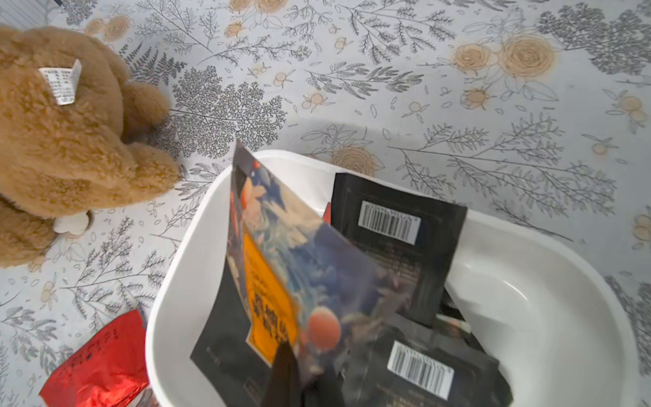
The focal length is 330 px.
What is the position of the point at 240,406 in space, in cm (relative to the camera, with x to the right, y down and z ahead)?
(-5.5, 11.9, 21.8)

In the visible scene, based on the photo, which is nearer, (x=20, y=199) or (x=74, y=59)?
(x=74, y=59)

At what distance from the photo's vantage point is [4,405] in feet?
0.935

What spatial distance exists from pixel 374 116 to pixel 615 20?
0.204 m

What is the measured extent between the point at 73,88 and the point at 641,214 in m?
0.398

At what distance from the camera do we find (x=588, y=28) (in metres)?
0.278

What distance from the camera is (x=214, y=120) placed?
0.324m

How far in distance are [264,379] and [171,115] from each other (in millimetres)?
257

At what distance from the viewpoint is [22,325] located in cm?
30.3

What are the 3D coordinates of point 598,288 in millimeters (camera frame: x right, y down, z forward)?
(130, 37, 174)

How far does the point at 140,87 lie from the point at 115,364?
0.234 meters

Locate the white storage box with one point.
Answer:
[538, 300]

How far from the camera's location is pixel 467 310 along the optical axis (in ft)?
0.779

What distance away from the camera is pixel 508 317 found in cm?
23.2

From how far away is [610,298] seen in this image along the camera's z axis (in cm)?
17.3

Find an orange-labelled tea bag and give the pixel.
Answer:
(281, 280)

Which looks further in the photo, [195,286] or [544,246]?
[195,286]

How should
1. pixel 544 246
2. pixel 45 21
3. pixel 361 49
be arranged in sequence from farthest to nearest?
1. pixel 45 21
2. pixel 361 49
3. pixel 544 246

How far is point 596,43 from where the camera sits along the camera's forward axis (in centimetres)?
27.3
